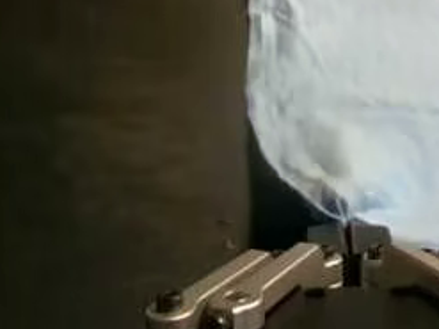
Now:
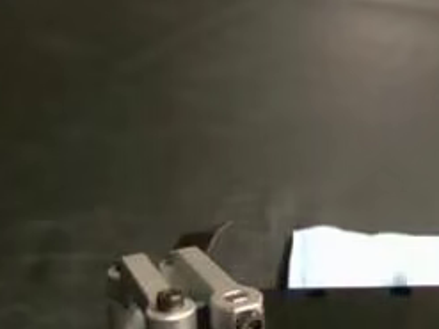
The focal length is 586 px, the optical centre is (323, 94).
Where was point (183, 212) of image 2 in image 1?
out of view
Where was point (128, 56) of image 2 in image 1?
out of view
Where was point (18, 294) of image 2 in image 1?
out of view
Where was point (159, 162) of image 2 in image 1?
out of view
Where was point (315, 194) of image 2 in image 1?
out of view
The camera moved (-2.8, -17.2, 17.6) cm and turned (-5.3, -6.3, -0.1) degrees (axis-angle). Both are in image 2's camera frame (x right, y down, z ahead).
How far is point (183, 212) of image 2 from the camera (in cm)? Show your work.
In image 1: out of view, so can't triangulate
Depth ≈ 24.5 cm
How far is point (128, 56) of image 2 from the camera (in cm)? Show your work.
In image 1: out of view, so can't triangulate
Depth ≈ 31.4 cm
